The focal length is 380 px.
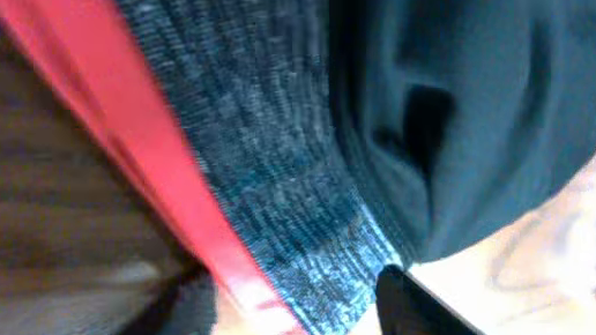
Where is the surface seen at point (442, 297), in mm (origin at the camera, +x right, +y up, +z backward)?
(70, -62, -183)

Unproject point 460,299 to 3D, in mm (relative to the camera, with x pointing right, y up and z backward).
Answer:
(84, -68, -196)

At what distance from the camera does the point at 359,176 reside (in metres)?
0.115

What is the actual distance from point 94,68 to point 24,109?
0.044ft

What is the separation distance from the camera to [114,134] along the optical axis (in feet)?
0.237

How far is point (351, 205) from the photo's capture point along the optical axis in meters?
0.119

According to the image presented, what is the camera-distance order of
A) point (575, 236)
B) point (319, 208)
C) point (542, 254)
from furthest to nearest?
point (575, 236) > point (542, 254) > point (319, 208)

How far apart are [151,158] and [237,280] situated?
0.042 meters

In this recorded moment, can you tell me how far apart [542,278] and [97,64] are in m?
0.308

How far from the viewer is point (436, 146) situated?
0.120m

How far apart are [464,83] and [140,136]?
93mm

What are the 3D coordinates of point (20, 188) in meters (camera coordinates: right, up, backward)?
(-0.051, -0.004, -0.067)

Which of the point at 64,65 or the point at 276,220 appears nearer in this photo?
the point at 64,65

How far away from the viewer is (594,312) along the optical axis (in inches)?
16.04

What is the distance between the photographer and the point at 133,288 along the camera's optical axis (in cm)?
8.7

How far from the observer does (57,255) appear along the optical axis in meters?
0.075

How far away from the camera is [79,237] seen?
0.249ft

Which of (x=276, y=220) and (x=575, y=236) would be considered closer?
(x=276, y=220)

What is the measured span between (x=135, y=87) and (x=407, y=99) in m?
0.075

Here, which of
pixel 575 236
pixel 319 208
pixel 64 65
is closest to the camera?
pixel 64 65

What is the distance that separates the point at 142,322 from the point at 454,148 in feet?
0.332

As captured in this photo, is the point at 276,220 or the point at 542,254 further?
the point at 542,254

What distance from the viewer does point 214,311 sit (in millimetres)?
101
